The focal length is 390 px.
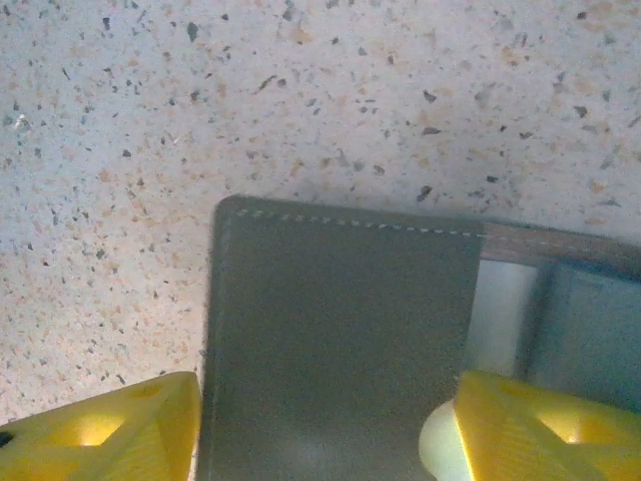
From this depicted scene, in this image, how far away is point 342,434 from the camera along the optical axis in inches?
3.88

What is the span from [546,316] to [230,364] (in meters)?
0.08

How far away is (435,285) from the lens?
9.0 cm

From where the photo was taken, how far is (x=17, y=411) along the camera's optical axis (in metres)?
0.16

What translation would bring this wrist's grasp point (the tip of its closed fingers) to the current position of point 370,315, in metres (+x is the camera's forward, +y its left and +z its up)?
(0.000, -0.010, 0.018)

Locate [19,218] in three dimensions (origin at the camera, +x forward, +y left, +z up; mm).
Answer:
(135, 105, 9)

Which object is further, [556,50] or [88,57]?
[88,57]

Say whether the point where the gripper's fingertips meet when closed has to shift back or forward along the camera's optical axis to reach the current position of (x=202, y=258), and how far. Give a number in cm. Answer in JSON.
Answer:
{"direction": "forward", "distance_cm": 2.3}

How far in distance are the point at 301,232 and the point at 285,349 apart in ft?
0.10

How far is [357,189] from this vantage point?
0.322 ft

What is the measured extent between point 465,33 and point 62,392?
17.7cm

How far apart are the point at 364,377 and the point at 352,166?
5.2 centimetres

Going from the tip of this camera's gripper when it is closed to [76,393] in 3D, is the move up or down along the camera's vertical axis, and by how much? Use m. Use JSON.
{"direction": "down", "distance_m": 0.021}

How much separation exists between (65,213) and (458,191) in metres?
0.12

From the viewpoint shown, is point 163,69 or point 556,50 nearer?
point 556,50

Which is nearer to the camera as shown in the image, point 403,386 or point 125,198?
point 403,386

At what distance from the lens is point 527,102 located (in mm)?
83

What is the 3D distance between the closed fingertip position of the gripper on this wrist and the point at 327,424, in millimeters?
12

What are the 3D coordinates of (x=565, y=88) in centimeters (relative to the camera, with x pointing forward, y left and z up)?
(8.1, -5.1, 3.2)

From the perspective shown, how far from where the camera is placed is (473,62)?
0.09m

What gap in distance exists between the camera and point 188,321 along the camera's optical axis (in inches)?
4.82

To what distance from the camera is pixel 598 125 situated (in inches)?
3.17

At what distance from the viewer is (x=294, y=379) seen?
0.10 m

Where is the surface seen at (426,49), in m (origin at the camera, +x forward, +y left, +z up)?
(0.087, -0.023, 0.043)

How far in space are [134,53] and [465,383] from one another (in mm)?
121
